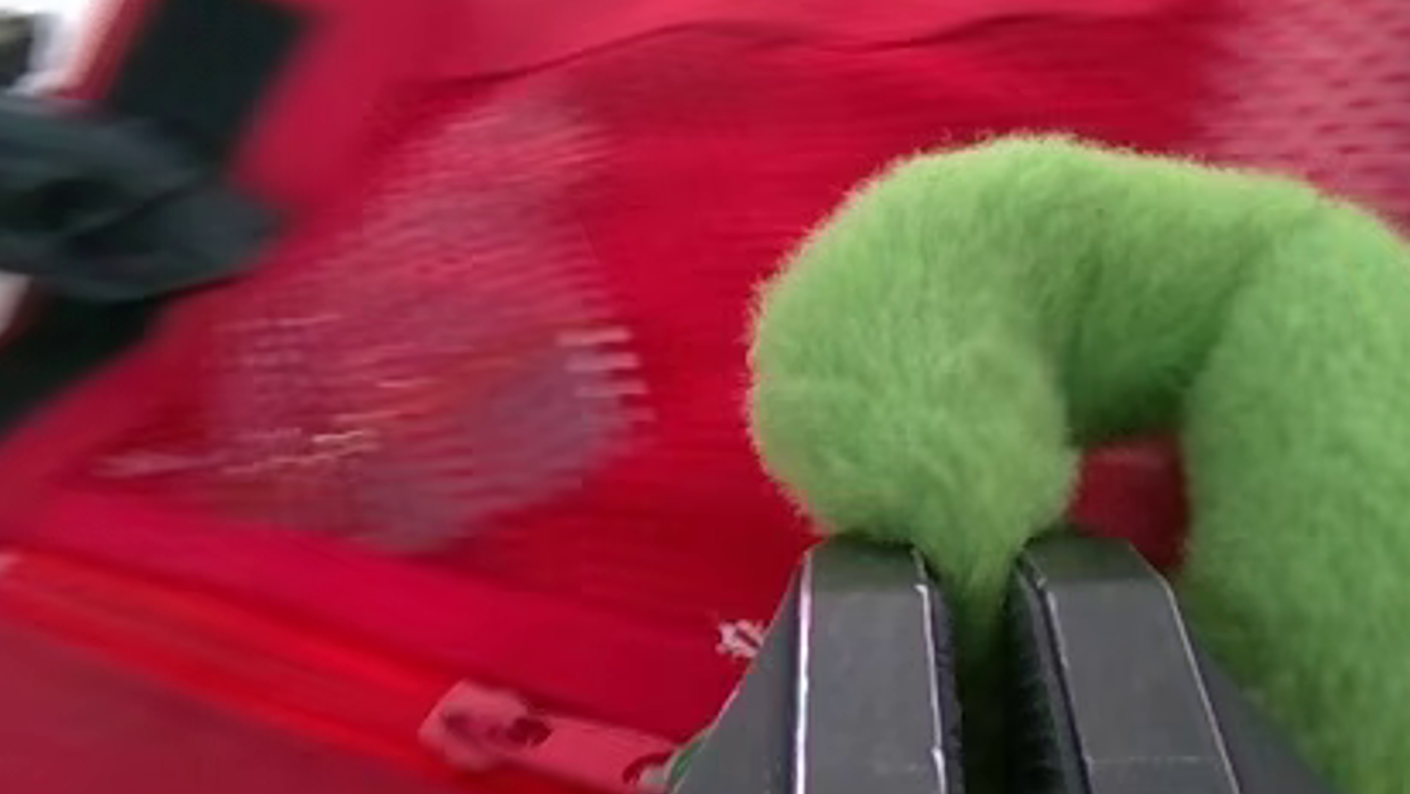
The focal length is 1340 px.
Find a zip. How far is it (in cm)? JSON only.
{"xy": [439, 723], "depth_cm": 13.9}
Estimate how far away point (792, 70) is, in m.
0.177
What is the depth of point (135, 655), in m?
0.167
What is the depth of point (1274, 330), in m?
0.095
